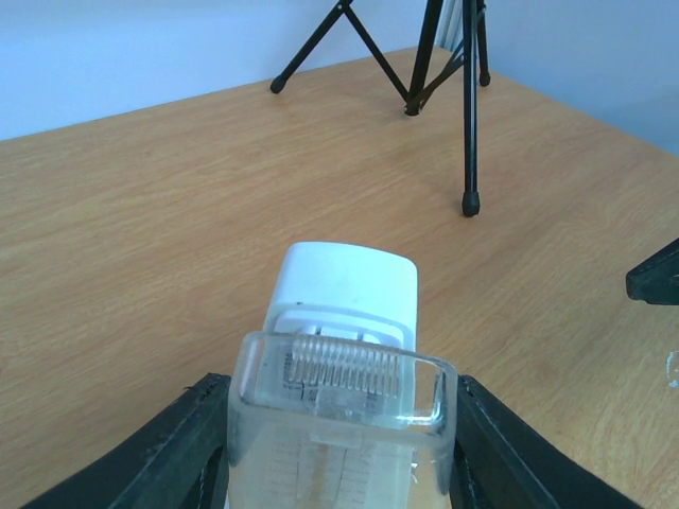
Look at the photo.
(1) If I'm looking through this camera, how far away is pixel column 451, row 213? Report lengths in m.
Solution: It's about 0.45 m away.
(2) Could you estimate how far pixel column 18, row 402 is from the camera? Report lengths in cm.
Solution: Roughly 27 cm.
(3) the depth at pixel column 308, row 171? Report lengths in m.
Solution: Somewhere near 0.48 m.
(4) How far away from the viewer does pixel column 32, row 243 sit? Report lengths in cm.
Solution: Roughly 37 cm.
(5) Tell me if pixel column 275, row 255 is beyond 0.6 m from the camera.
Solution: No.
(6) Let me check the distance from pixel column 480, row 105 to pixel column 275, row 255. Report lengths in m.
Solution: Approximately 0.44 m.
